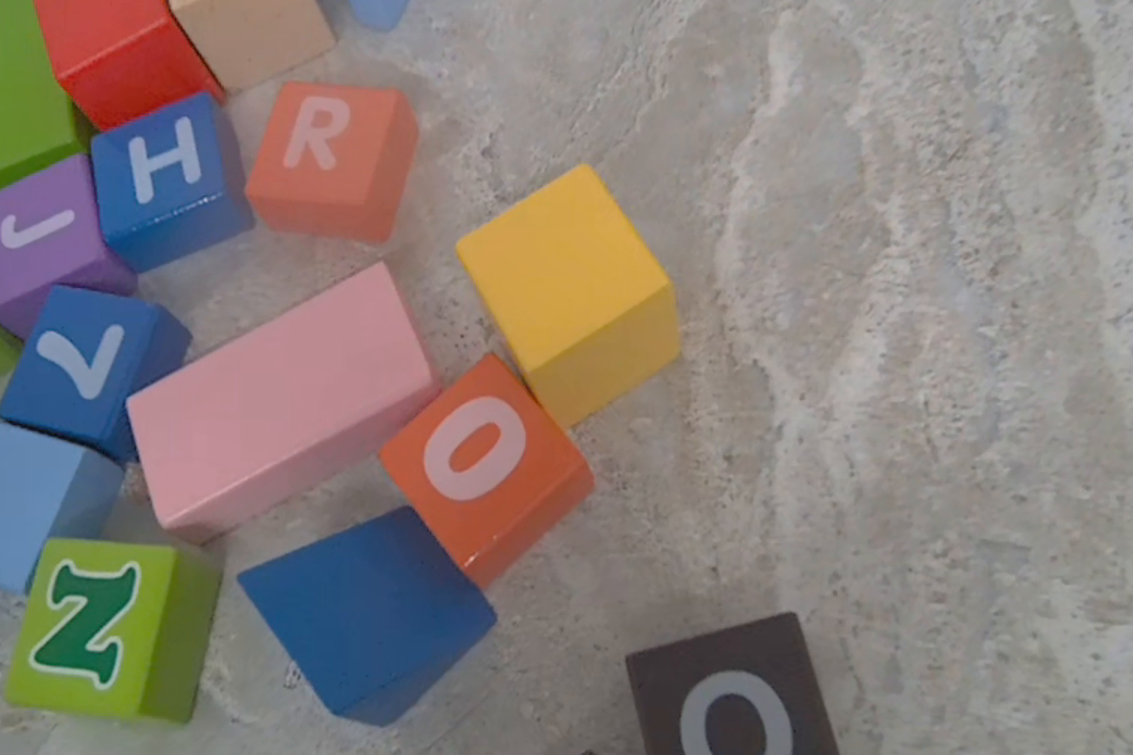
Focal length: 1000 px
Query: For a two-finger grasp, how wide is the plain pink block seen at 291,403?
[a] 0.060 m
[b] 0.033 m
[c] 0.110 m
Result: [b]
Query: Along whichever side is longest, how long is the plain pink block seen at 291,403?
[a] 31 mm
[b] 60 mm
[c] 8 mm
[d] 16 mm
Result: [b]
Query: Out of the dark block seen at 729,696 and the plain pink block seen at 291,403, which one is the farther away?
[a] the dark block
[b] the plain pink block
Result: [b]
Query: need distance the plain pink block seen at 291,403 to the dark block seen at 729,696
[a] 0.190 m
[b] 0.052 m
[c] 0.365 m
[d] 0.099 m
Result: [d]
